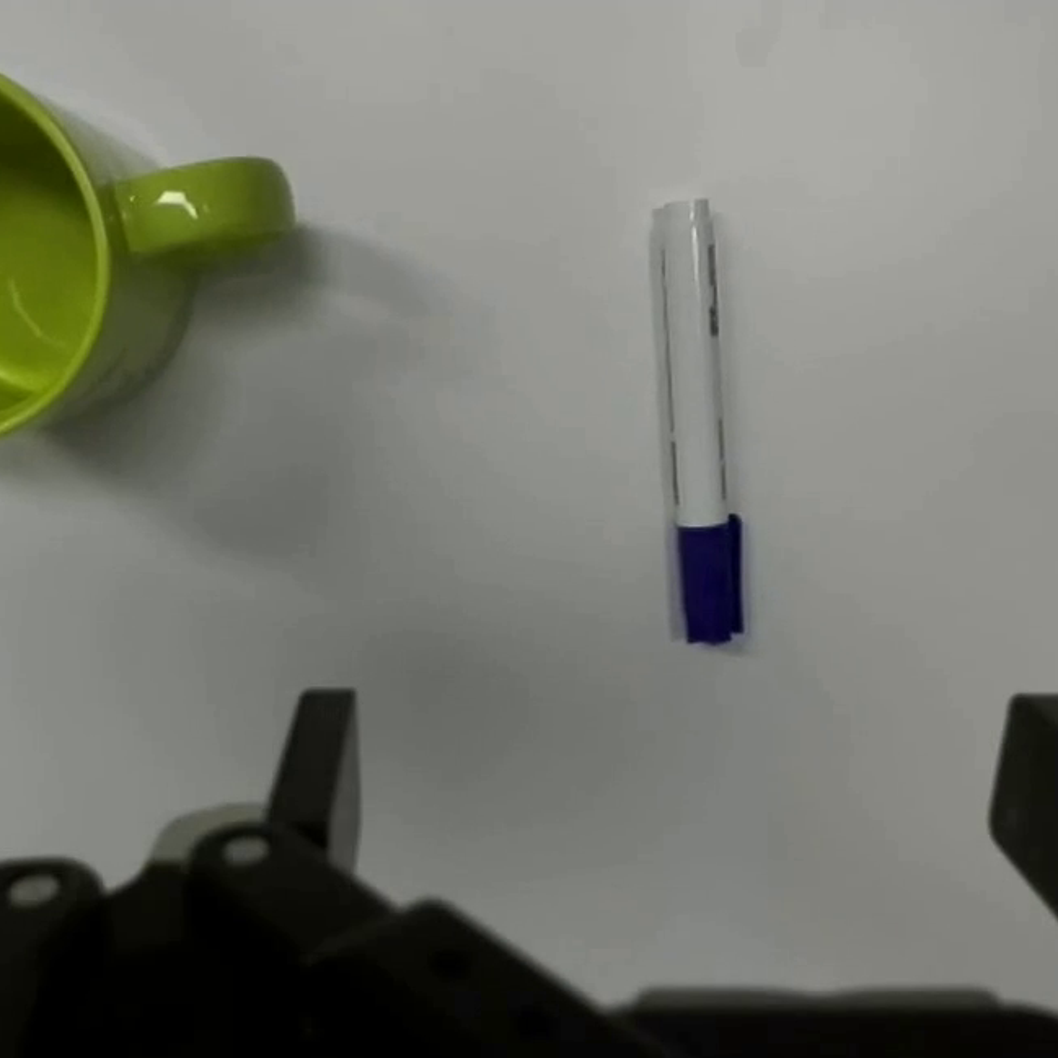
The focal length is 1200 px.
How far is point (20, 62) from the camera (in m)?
0.338
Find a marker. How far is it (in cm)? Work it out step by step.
Position in the image: (683, 225)
Opposite edges: (679, 202), (715, 643)
Apparent size = √((715 − 679)² + (643 − 202)²) = 442 px
Actual size ≈ 13.1 cm
Distance = focal length × actual size / apparent size = 1200 × 13.1 / 442 = 35.6 cm
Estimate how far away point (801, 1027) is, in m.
0.094
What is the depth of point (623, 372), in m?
0.359
